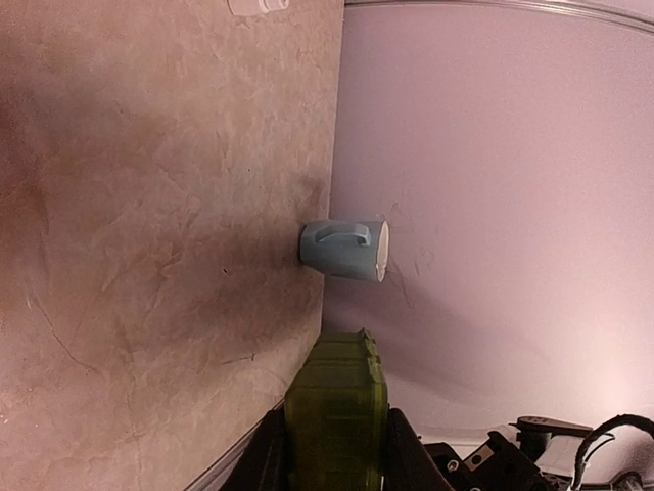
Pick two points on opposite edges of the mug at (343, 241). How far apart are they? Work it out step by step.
Actual size: about 7.3 cm
Opposite edges: (343, 277), (344, 221)
Apparent size = sqrt((344 - 343)^2 + (277 - 221)^2) = 56 px
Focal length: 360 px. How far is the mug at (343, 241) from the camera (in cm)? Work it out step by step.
Distance from the camera = focal length * actual size / apparent size = 360 * 7.3 / 56 = 46.9 cm
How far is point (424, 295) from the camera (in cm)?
64.4
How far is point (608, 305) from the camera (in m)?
0.53
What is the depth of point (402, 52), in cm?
63.0
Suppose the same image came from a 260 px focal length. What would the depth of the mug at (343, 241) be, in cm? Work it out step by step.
Distance from the camera = focal length * actual size / apparent size = 260 * 7.3 / 56 = 33.9 cm
